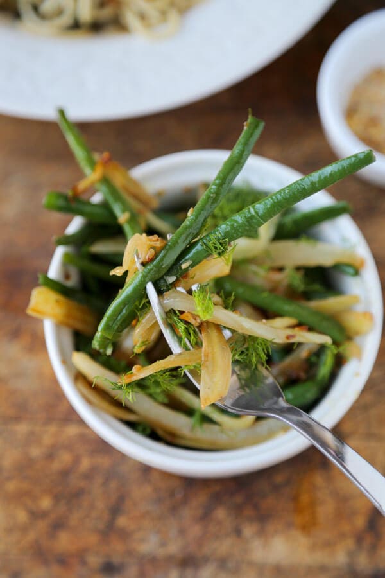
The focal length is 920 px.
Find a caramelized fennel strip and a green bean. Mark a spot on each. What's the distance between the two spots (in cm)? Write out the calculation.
Caramelized fennel strip: at (174, 417), depth ≈ 33.8 cm
Green bean: at (176, 241), depth ≈ 28.7 cm
Offset across the image ≈ 6.2 cm
Depth offset = 33.8 - 28.7 = 5.1 cm
Straight-line distance = sqrt(offset across the image^2 + depth offset^2) = sqrt(6.2^2 + 5.1^2) = 8.0 cm
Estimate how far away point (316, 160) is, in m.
0.43
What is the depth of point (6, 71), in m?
0.41
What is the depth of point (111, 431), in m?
0.33
